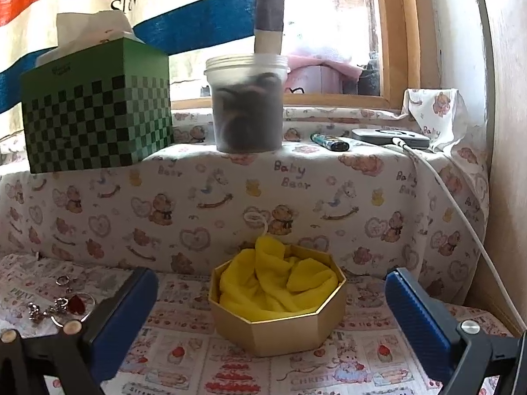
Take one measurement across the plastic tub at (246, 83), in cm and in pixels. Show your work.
Real size ≈ 7.5 cm
Edges: (212, 105), (282, 101)
Size in pixels = sqrt((282 - 212)^2 + (105 - 101)^2) = 70 px
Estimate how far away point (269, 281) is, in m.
0.264
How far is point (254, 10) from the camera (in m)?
0.256
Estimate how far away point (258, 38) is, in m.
0.253
